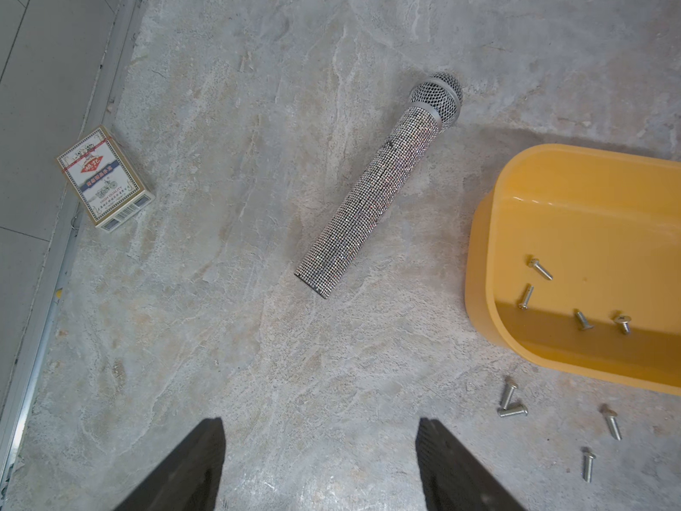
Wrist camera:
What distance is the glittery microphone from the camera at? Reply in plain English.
About 0.253 m from the camera.
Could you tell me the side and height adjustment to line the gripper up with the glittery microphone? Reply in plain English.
Slide 0.044 m to the right and 0.024 m up.
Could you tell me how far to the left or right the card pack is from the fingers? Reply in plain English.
Close to 0.217 m to the left.
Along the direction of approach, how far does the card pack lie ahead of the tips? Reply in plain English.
0.229 m.
